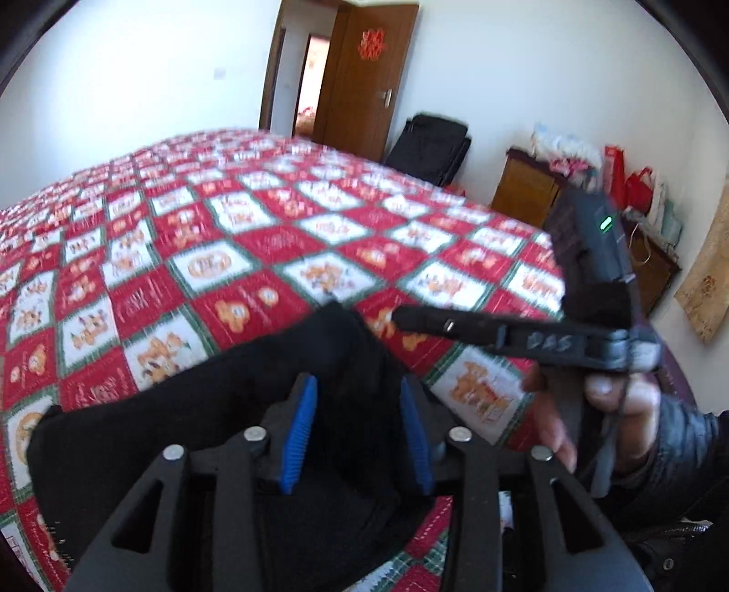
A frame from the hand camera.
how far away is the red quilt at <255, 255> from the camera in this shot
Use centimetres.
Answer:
31.7 centimetres
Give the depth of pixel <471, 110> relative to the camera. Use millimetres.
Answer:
1616 millimetres
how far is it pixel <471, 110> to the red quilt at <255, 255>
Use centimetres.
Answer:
222.1 centimetres
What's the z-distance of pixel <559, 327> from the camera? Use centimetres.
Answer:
10.5 centimetres
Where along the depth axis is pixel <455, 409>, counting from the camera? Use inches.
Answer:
8.1 inches
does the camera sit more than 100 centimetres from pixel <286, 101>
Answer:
yes
